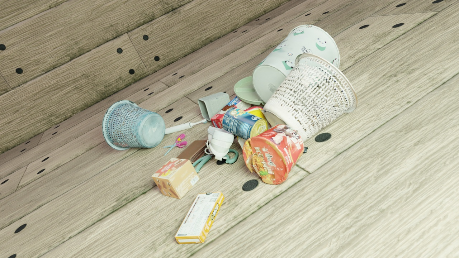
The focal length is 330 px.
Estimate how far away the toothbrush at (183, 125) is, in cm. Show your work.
Edge pixels: (164, 132), (207, 120)
Actual size across the line of sight ≈ 19.0 cm
Size in the image = √((207 - 164)² + (132 - 120)²) = 45 px
Distance from the camera = focal length · actual size / size in the image = 330 · 19.0 / 45 = 139.3 cm
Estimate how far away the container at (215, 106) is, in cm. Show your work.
Edge pixels: (200, 110), (229, 101)
Actual size across the line of sight ≈ 13.1 cm
Size in the image = √((229 - 200)² + (110 - 101)²) = 30 px
Distance from the camera = focal length · actual size / size in the image = 330 · 13.1 / 30 = 144.1 cm
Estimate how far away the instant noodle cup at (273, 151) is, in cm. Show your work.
Edge pixels: (295, 130), (262, 181)
Actual size across the line of sight ≈ 15.6 cm
Size in the image = √((295 - 262)² + (181 - 130)²) = 61 px
Distance from the camera = focal length · actual size / size in the image = 330 · 15.6 / 61 = 84.4 cm
